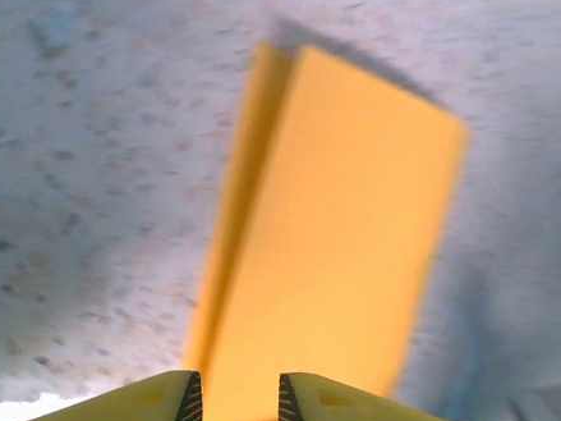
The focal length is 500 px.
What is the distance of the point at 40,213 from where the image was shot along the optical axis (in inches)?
3.67

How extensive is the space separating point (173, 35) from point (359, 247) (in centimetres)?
9.1

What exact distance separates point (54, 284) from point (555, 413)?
0.551 ft

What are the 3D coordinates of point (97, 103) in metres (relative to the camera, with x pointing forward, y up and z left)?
(0.097, 0.022, 0.037)

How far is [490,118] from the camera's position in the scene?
0.678 ft

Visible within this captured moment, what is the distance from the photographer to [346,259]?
0.529ft

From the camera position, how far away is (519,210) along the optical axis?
24.4cm

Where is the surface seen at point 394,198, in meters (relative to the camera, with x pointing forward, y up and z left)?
(0.172, 0.004, -0.038)

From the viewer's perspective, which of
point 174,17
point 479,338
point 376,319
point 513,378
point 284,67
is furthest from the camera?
point 513,378

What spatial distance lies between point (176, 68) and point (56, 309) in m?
0.057

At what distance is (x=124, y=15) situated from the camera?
0.097 meters

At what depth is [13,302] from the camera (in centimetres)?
9.3

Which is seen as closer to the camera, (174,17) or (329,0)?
(174,17)

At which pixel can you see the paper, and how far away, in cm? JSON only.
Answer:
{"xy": [336, 238], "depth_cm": 15.6}

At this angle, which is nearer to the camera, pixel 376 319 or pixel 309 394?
pixel 309 394

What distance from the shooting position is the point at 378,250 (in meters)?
0.172

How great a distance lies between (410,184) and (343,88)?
0.164 ft

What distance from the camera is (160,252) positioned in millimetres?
114
